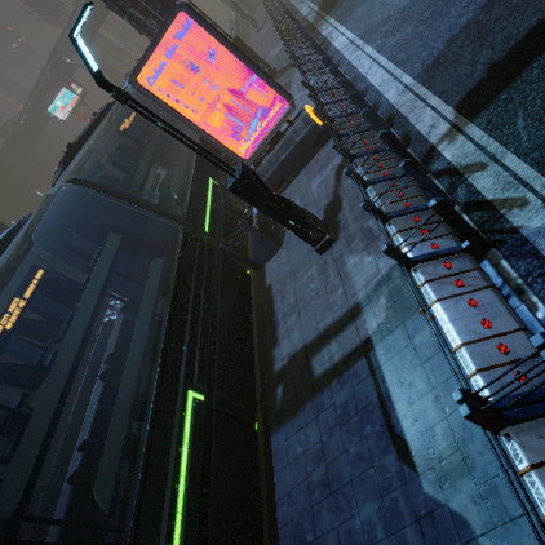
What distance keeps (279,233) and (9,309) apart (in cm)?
647

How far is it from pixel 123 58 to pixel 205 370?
5356cm

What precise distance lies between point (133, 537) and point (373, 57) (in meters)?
12.6

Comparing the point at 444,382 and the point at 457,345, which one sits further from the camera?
the point at 444,382

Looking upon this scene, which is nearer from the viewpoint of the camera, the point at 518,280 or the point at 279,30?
the point at 518,280

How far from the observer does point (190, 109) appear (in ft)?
56.8

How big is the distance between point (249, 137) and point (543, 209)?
40.8 feet

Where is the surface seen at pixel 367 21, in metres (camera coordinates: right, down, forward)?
(3.32, -8.67, 13.87)

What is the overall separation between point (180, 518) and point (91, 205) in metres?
7.10

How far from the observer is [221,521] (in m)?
6.15

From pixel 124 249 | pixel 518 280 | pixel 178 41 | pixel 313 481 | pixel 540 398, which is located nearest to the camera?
pixel 540 398

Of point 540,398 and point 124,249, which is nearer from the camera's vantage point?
point 540,398

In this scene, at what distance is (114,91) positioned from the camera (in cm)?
695

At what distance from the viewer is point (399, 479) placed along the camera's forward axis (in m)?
4.99

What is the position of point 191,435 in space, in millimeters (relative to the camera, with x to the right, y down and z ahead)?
(-1218, 2567, 6750)

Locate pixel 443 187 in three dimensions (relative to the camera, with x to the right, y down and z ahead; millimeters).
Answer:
(2970, -1463, 6786)

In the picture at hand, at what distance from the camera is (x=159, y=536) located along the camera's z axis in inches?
216

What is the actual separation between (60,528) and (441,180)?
28.4 feet

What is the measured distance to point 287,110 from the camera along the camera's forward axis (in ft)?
37.5

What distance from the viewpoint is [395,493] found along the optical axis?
4.95 metres

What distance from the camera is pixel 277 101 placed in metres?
16.7

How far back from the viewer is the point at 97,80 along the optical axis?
679 centimetres

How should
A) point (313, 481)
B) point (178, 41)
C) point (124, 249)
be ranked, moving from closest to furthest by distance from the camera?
point (313, 481), point (124, 249), point (178, 41)
